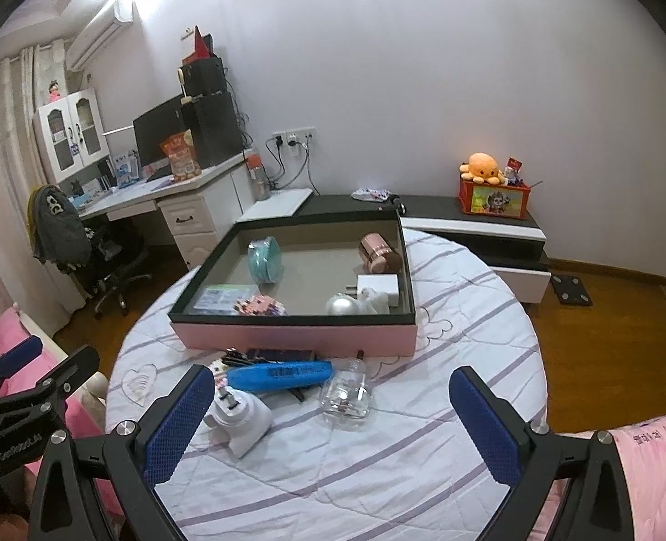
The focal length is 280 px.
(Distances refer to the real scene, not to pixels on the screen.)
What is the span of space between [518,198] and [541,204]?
342 mm

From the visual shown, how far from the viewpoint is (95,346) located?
1.322 metres

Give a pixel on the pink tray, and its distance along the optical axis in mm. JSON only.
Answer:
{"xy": [289, 337], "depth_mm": 276}

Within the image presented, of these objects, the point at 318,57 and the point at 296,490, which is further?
the point at 318,57

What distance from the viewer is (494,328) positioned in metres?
0.278

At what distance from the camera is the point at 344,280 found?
38.4cm

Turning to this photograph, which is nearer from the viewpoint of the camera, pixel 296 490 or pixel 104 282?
pixel 296 490

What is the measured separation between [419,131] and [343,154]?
0.411 meters

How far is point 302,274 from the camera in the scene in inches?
16.07

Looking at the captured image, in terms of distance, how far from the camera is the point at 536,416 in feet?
0.603

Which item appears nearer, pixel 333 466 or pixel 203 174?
pixel 333 466

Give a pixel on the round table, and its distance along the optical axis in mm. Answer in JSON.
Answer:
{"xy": [380, 500], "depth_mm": 157}

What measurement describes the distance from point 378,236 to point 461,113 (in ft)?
3.781

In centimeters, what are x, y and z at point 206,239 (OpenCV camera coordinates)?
(-59.6, -15.6, 123.5)

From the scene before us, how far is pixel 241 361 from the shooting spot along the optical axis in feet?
0.846

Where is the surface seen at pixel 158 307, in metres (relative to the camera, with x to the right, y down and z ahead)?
(-0.283, 0.056, 0.391)

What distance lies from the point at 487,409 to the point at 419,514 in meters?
0.153

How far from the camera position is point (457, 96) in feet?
3.445

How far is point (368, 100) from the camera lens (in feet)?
3.880
